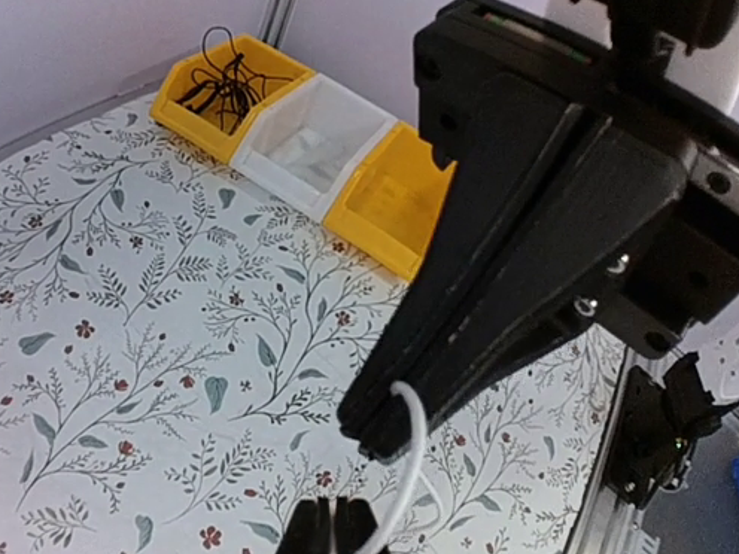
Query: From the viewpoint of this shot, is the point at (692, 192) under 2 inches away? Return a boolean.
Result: False
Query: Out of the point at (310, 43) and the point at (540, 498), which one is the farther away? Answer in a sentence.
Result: Of the point at (310, 43) and the point at (540, 498), the one sitting further away is the point at (310, 43).
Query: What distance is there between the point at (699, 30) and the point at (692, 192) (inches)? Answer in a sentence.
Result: The estimated distance from the point at (692, 192) to the point at (699, 30) is 2.0 inches.
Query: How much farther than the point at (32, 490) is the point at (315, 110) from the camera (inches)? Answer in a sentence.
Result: In this image, the point at (315, 110) is behind the point at (32, 490) by roughly 13.6 inches.
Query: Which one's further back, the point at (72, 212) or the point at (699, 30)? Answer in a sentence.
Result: Given the point at (72, 212) and the point at (699, 30), the farther one from the lens is the point at (72, 212).
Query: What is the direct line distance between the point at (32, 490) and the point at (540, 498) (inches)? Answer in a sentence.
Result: The point at (540, 498) lies at a distance from the point at (32, 490) of about 17.8 inches.
